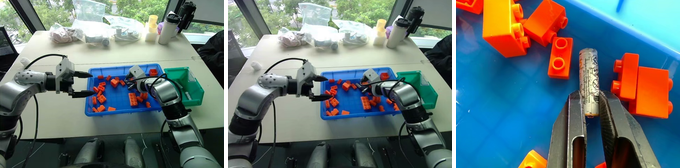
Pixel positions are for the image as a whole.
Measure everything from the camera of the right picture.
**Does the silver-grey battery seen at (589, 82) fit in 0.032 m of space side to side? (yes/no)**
Yes

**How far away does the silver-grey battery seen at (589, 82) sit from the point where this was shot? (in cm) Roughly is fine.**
It's roughly 10 cm from the lens.

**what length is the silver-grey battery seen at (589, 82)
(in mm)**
close to 49 mm

